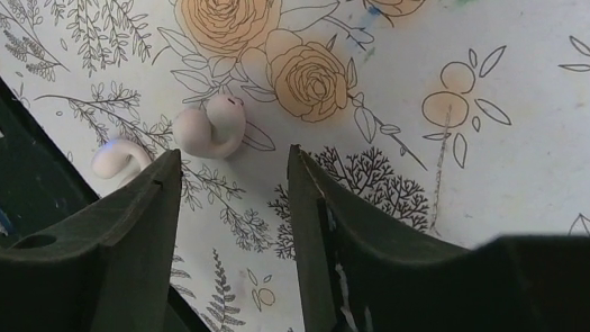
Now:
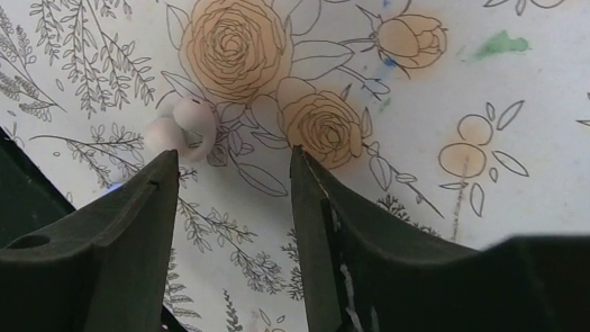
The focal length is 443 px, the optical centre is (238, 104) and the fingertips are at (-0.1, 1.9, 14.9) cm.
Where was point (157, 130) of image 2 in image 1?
[152, 87]
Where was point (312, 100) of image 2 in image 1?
[300, 52]
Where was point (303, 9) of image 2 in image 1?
out of view
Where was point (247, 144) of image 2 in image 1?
[237, 98]
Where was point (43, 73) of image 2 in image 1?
[48, 33]
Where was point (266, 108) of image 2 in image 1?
[256, 61]
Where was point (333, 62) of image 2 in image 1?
[319, 12]
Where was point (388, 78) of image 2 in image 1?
[372, 26]
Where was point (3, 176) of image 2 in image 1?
[10, 138]
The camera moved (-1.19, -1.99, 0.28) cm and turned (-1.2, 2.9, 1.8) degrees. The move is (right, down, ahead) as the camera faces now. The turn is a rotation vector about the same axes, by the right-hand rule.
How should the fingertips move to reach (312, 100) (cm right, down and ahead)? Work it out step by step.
Match in image 1: (300, 52)
Lens distortion: small
Corrected for the turn = (300, 52) rotated by (1.2, -2.9, -1.8) degrees = (276, 41)
Shift in y = 41 - 100 = -59 px
Pixels from centre = 41 - 104 = -63 px
Depth = (focal length * move down - pixels from centre * move ahead) / shift = (443 * (-1.99) - (-63) * 0.28) / (-59) = (-881.57 - (-17.64)) / (-59) = -863.93 / (-59) = 14.6 cm
Right of the camera = (x - centre x) * depth / focal length = (312 - 238) * 14.6 / 443 = 2.4 cm
Down from the camera = (y - centre y) * depth / focal length = (100 - 104) * 14.6 / 443 = -0.1 cm
From the fingertips = (right, down, depth) - fingertips = (2.4, -0.1, 14.6) - (-0.1, 1.9, 14.9) = (2.5, -2.0, -0.3) cm
Would the fingertips close on that exact spot? maybe
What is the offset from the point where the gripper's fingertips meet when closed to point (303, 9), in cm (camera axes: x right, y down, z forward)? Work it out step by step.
Match in image 1: out of view, so can't triangulate
Estimated depth ~ 13.9 cm
Right of the camera = (x - centre x) * depth / focal length = (303 - 238) * 13.9 / 443 = 2.0 cm
Down from the camera = (y - centre y) * depth / focal length = (9 - 104) * 13.9 / 443 = -3.0 cm
From the fingertips = (right, down, depth) - fingertips = (2.0, -3.0, 13.9) - (-0.1, 1.9, 14.9) = (2.1, -4.9, -1.0) cm
Would the fingertips close on that exact spot? no
